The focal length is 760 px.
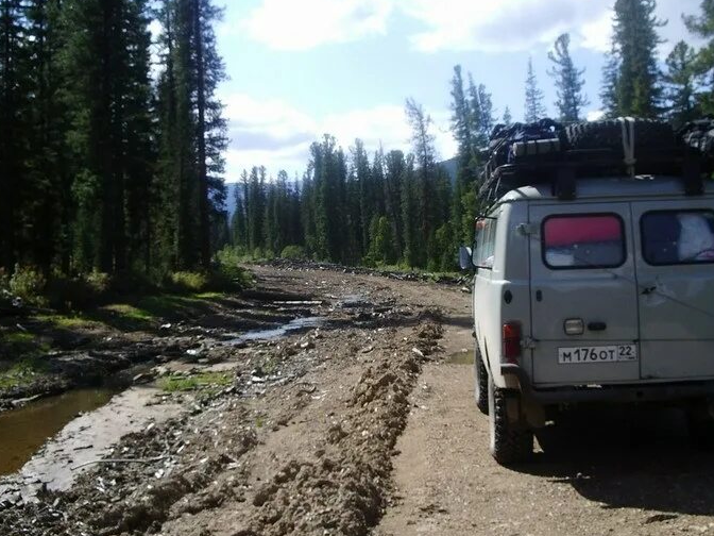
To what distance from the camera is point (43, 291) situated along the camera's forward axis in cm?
2322

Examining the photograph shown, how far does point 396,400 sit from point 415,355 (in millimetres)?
4737

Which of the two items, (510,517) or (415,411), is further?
(415,411)

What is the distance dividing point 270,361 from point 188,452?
274 inches

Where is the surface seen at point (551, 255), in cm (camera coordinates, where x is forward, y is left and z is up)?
(663, -171, 11)

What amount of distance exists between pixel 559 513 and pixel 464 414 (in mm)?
3801

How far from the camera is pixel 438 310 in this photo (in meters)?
27.0

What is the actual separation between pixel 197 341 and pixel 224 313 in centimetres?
791

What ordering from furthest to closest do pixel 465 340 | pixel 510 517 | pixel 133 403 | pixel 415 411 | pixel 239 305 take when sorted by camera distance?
pixel 239 305 → pixel 465 340 → pixel 133 403 → pixel 415 411 → pixel 510 517

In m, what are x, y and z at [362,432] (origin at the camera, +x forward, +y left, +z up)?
(8.66, -0.07, -1.87)

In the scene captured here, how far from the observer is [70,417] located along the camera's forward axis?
1226 cm

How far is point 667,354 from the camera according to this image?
6.44 m

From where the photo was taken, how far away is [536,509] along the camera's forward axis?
6025 mm

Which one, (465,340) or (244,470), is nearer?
(244,470)

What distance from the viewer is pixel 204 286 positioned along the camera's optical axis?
34238mm

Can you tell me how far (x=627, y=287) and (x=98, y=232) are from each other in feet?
122

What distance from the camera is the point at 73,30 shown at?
2901cm

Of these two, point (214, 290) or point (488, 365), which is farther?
point (214, 290)

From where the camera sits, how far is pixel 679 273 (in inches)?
256

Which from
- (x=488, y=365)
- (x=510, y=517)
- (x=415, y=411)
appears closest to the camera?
(x=510, y=517)

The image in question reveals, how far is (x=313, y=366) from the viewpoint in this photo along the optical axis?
15336mm

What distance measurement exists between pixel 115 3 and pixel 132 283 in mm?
10676

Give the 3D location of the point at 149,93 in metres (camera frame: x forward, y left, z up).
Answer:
(34.66, 9.51, 8.01)
